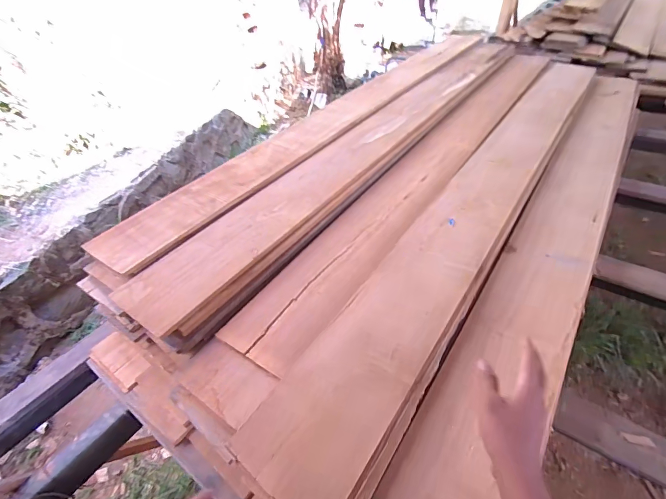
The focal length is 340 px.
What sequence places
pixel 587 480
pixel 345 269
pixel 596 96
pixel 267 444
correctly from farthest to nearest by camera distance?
pixel 596 96
pixel 587 480
pixel 345 269
pixel 267 444

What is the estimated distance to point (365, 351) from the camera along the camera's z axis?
2.077 ft

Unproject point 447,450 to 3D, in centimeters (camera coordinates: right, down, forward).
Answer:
(18.9, 33.2, 56.6)

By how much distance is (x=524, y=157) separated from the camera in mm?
1134

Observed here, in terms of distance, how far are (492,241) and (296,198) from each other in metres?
0.515

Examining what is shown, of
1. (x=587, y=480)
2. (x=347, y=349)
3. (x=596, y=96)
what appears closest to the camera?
(x=347, y=349)

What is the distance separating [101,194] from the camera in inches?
91.38

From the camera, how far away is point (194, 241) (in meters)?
0.843

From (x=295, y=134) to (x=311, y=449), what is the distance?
100.4 cm

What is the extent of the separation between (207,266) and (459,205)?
0.684 metres

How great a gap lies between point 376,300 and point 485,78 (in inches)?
57.94

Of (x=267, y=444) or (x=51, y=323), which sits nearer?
(x=267, y=444)

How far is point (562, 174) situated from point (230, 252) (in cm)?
110.2

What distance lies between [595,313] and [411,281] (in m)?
1.576

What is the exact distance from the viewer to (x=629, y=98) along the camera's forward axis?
1578 mm

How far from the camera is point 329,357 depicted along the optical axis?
2.037ft

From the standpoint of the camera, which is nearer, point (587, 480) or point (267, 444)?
point (267, 444)

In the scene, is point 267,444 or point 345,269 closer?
point 267,444

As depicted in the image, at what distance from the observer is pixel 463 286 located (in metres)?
0.756

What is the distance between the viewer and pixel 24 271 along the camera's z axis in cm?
170.8

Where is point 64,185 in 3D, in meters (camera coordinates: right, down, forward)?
(-1.724, -0.414, 2.205)

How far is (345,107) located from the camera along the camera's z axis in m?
1.359

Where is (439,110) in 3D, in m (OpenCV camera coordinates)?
(0.431, -0.561, 1.387)
